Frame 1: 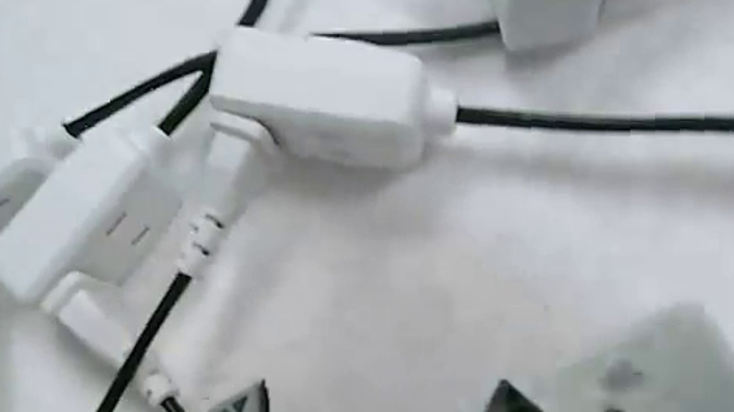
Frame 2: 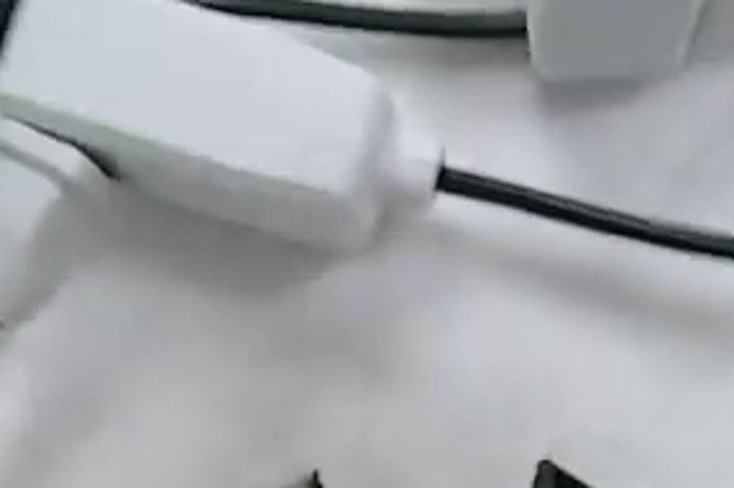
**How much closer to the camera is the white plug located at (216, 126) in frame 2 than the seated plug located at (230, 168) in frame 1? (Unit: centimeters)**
2.4

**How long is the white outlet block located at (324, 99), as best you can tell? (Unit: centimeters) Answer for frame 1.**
5.1

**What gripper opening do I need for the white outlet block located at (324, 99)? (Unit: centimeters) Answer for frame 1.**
2.6

